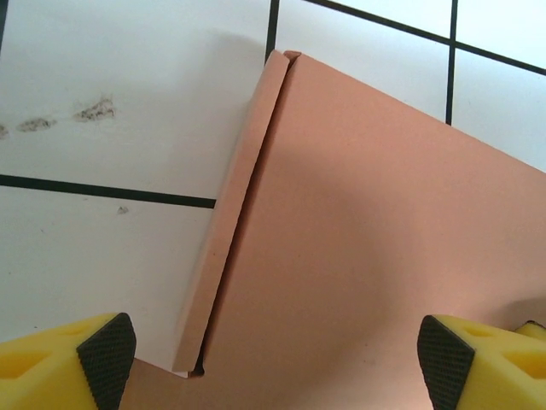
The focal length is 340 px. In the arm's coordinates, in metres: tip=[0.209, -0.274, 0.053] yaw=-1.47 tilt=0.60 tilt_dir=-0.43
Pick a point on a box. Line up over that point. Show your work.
Box: at (381, 219)
Spot straight below the gripper: (267, 322)
Error right in the image ~ 0.039 m
Error up in the image ~ 0.031 m
Image right, in the arm's axes = (cos(yaw), sin(yaw)) = (cos(-1.47), sin(-1.47)) = (0.101, -0.995)
Image up, in the arm's axes = (-sin(yaw), cos(yaw)) = (0.995, 0.101)
Move = error right * image right + error up * image up = 0.039 * (0.101, -0.995) + 0.031 * (0.995, 0.101) = (0.035, -0.036) m
Target = tip + move = (0.209, -0.274) + (0.035, -0.036) = (0.244, -0.310) m
Length of the move = sqrt(0.035**2 + (-0.036)**2) = 0.050 m
Lined up before the move (within 0.02 m)? 0.050 >= 0.02, so no
